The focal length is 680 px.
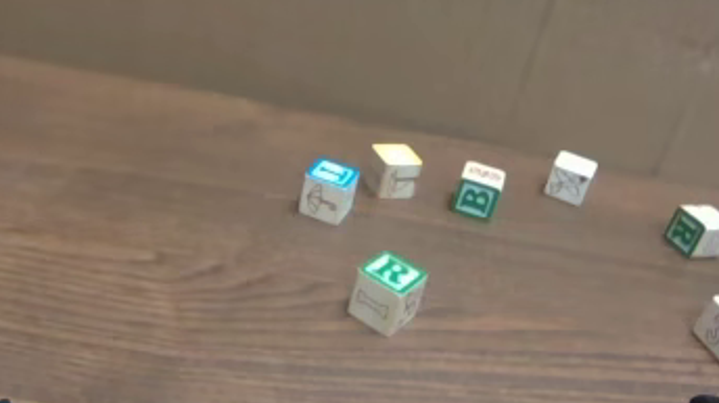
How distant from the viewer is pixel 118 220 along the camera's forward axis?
1.353ft

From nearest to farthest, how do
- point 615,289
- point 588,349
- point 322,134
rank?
point 588,349, point 615,289, point 322,134

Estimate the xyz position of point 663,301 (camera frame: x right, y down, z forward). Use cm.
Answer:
(20.1, 6.6, 46.3)

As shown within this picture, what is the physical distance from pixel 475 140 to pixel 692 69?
19.1 centimetres

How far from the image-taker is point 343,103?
626 mm

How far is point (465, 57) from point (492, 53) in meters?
0.023

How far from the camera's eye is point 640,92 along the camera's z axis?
0.608m

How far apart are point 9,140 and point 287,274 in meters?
0.231

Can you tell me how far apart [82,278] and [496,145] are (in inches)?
15.82

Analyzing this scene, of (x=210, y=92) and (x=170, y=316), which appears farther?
(x=210, y=92)

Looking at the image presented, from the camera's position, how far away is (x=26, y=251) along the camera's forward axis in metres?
0.369

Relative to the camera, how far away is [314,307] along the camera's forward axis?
1.255 feet

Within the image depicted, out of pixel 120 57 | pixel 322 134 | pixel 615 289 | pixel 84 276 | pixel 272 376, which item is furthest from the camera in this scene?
pixel 120 57

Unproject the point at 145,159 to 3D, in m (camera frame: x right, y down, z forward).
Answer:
(-0.155, -0.030, 0.481)

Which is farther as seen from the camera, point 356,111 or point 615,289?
point 356,111

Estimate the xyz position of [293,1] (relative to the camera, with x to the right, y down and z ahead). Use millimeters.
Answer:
(-57, -172, 579)

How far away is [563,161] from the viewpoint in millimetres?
551

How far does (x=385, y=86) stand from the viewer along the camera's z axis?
24.23 inches

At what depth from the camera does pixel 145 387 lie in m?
0.308

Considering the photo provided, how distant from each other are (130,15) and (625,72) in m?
0.438

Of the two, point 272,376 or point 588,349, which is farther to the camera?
point 588,349

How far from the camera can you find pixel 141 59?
0.614 metres

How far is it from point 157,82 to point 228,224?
0.232 meters
